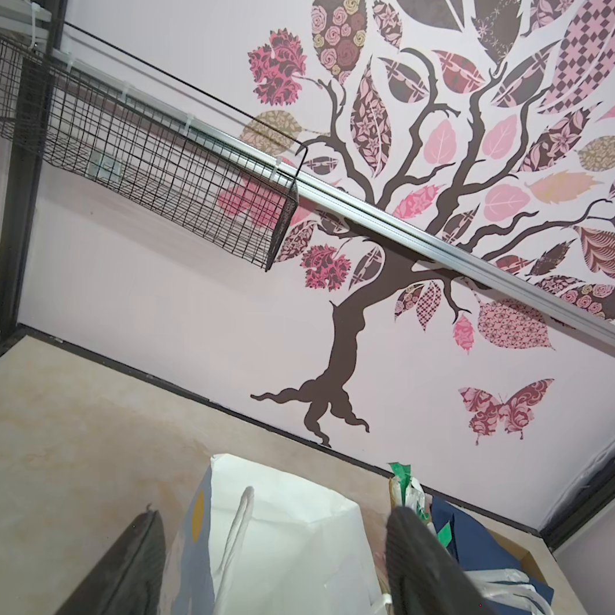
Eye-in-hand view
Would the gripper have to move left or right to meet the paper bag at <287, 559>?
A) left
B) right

B

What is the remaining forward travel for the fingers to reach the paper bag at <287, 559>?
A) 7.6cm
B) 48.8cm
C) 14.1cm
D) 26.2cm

C

